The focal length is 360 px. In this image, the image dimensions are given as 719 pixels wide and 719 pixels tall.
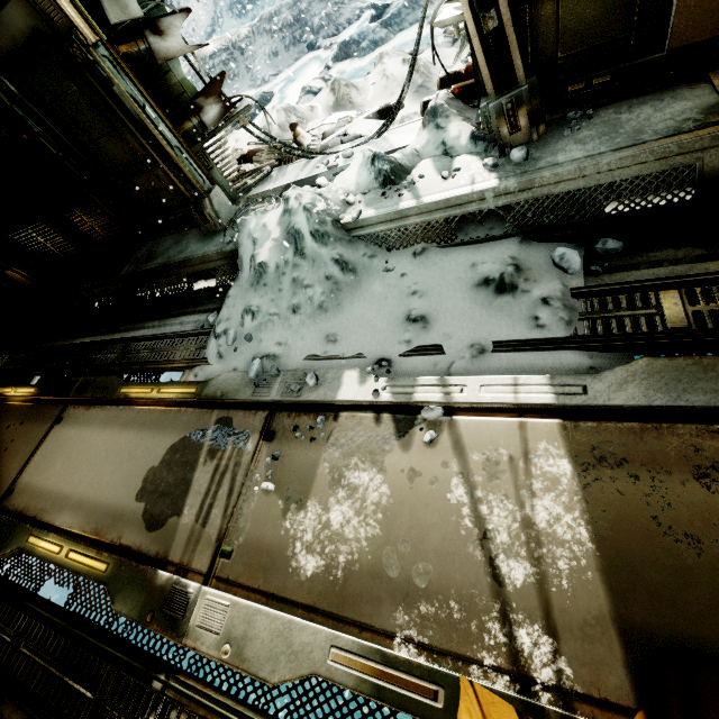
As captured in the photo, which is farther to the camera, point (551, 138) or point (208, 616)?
point (551, 138)

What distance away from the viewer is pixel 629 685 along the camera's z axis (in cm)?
158

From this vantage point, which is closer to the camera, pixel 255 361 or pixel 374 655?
pixel 374 655

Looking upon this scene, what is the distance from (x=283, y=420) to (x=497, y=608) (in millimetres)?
2079

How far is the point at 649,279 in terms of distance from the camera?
2.54 m

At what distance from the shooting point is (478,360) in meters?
2.74

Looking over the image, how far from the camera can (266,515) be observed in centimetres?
277

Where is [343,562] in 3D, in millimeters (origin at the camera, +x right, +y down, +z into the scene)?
(-107, 1326, 2352)

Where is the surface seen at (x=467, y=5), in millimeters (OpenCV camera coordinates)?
(826, -2700, 2738)

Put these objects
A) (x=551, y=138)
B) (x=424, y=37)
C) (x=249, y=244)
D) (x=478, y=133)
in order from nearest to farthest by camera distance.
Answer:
(x=551, y=138) < (x=478, y=133) < (x=249, y=244) < (x=424, y=37)

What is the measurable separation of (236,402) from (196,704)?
2.20 m

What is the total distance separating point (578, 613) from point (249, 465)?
244 cm

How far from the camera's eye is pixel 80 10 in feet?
11.9

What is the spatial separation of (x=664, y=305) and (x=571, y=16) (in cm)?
239

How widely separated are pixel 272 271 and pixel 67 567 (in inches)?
133

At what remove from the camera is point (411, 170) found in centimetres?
383

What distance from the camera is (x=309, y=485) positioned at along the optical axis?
2.76 metres

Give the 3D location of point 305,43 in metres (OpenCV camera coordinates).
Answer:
(-2.11, -12.26, 13.94)

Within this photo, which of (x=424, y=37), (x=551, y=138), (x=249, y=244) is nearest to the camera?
(x=551, y=138)

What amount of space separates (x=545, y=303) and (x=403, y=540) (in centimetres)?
197

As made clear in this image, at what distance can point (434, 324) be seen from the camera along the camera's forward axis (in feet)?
10.1

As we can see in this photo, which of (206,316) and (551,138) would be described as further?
(206,316)

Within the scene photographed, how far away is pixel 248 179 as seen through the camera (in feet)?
17.2
